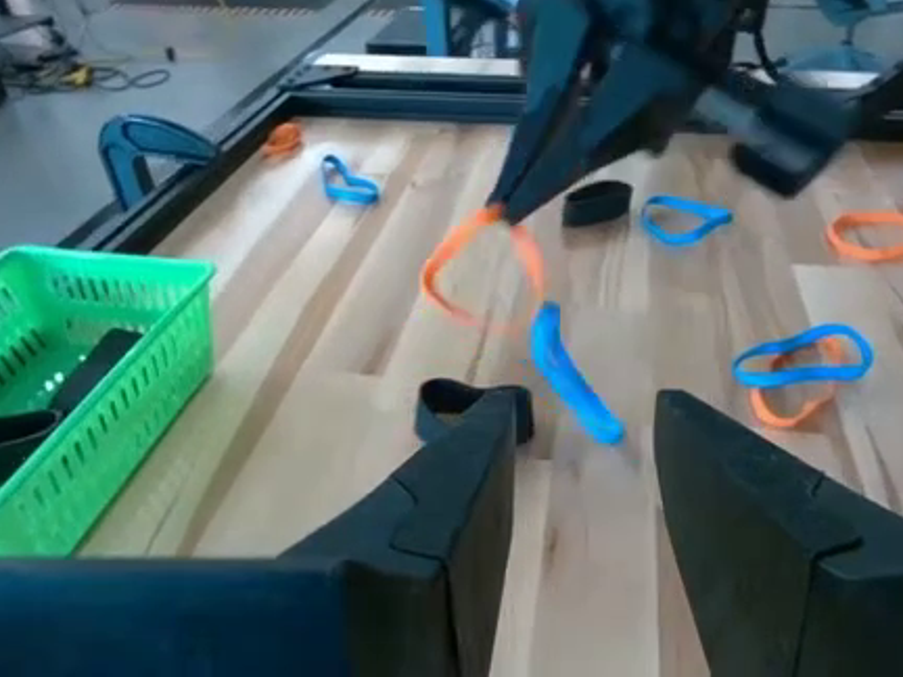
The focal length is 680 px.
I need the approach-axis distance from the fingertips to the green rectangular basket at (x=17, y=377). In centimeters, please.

19.9 cm ahead.

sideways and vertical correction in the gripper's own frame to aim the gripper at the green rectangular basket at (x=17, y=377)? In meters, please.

Move the gripper 0.262 m left and 0.089 m down.

